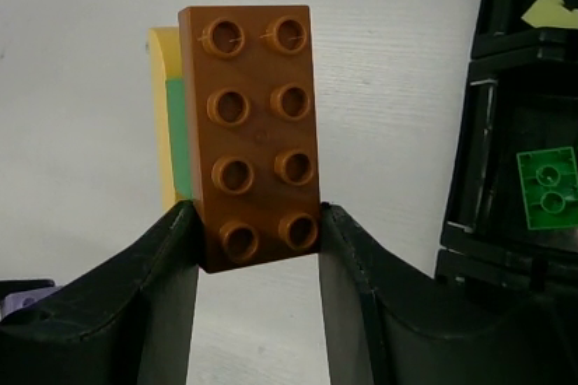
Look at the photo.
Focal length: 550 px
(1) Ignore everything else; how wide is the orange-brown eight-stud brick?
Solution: 3.1 cm
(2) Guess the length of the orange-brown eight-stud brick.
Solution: 6.1 cm
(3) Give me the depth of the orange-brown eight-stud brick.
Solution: 13.0 cm
